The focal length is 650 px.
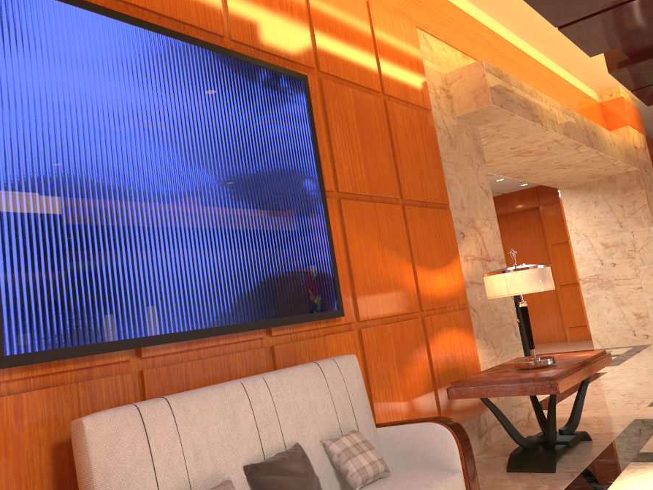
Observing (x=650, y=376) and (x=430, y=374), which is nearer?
(x=430, y=374)

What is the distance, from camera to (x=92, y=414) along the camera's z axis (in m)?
2.18

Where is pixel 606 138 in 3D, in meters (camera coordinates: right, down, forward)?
(3.92, -1.49, 9.07)

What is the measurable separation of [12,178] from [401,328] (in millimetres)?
2693

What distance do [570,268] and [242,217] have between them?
34.9ft

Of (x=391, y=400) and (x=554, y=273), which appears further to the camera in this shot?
(x=554, y=273)

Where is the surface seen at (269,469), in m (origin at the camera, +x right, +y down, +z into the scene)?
(-0.22, 0.87, 2.57)

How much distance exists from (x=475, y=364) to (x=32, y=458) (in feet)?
11.7

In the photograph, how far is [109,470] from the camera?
6.99 ft

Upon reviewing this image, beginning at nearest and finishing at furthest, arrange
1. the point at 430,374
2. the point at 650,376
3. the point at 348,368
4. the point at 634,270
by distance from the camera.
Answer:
the point at 348,368, the point at 430,374, the point at 650,376, the point at 634,270

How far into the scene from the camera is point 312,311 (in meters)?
3.49

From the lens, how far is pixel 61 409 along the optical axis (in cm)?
232

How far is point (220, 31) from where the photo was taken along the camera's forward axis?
133 inches

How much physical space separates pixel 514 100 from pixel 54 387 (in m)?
5.08

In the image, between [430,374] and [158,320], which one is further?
[430,374]

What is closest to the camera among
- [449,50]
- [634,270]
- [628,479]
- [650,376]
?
[628,479]

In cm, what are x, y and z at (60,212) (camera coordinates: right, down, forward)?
(-99, -12, 239)

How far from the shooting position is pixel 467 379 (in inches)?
172

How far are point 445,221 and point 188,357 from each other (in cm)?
284

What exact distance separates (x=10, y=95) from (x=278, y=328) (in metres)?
1.67

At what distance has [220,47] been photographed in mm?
3274

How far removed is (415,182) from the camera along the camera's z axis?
4853 mm

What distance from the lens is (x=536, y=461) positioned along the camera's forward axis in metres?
4.21
